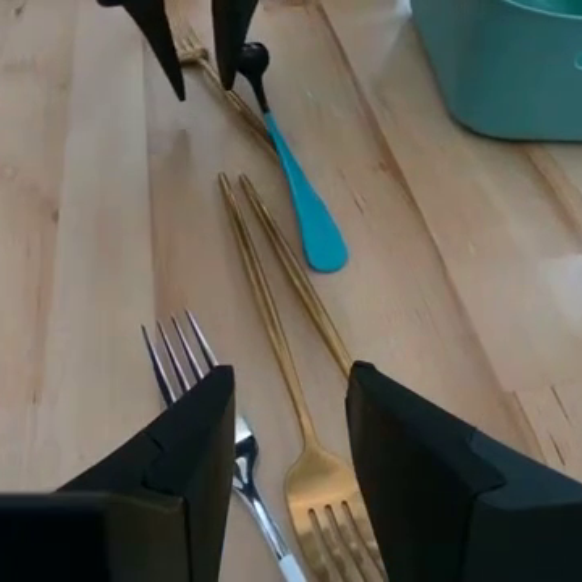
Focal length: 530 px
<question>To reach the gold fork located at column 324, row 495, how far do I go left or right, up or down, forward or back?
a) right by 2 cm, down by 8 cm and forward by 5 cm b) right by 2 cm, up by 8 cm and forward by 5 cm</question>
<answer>a</answer>
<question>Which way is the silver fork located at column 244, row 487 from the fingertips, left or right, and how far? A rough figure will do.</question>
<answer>left by 1 cm</answer>
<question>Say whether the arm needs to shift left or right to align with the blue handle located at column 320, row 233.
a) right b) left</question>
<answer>a</answer>
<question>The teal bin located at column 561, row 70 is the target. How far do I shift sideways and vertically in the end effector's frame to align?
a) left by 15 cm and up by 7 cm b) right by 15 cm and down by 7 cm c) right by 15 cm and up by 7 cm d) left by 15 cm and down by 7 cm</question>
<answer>c</answer>
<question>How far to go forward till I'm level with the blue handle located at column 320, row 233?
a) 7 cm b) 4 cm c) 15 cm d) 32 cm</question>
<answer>c</answer>
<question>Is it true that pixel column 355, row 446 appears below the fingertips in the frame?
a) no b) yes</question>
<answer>b</answer>
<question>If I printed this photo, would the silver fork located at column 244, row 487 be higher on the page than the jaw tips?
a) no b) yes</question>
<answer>a</answer>
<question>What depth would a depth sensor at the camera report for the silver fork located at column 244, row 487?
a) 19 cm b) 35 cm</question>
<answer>a</answer>
